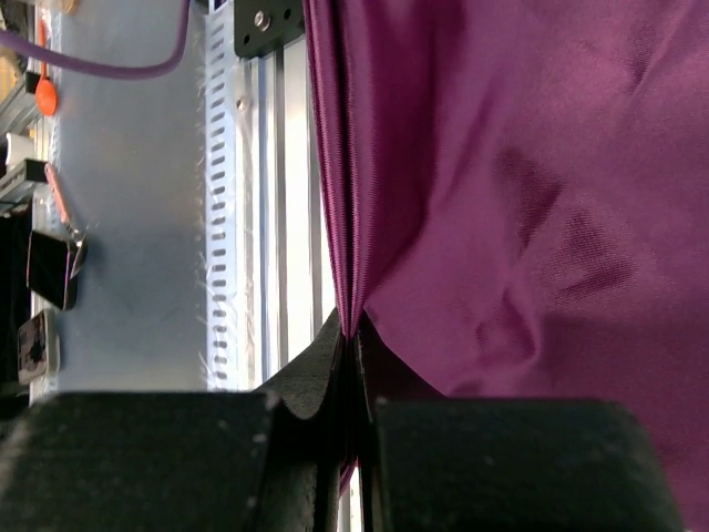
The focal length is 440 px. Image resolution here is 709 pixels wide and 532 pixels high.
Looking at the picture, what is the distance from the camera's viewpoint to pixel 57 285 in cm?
50.4

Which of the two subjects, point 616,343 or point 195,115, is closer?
point 616,343

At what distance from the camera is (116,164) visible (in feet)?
1.417

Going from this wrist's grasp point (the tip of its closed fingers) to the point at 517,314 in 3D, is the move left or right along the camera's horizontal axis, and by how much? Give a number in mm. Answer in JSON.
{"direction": "right", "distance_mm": 65}

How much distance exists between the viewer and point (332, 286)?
243 mm

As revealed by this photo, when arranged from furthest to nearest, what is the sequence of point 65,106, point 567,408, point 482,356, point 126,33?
point 65,106 > point 126,33 > point 482,356 > point 567,408

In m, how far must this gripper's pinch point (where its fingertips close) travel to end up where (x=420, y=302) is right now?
0.049

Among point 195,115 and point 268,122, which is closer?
point 268,122

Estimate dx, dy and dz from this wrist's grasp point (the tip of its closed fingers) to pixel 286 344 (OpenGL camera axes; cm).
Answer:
(-4.0, -3.0, -11.7)

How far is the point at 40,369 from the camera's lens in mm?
529

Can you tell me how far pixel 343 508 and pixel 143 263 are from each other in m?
0.356

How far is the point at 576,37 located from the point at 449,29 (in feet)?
0.160

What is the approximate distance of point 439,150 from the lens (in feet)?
0.591

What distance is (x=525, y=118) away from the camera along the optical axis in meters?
0.165

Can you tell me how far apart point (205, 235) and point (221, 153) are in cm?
6.1

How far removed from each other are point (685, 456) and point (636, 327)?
4.1cm

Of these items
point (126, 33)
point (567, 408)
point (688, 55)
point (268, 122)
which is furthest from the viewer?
point (126, 33)

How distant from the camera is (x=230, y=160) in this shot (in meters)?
0.305

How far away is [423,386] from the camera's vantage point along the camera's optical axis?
0.276 feet

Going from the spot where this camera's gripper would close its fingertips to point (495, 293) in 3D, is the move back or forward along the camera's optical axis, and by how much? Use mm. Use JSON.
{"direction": "forward", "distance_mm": 23}

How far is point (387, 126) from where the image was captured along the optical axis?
6.40 inches

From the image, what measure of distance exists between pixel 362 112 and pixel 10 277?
796 mm

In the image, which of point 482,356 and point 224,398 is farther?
point 482,356

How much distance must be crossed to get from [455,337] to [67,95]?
0.586 metres

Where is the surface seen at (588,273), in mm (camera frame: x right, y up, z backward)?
(80, -3, -149)

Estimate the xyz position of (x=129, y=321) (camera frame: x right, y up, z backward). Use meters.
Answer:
(-0.215, -0.053, -0.407)

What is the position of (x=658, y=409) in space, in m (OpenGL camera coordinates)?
(0.096, -0.046, -0.136)
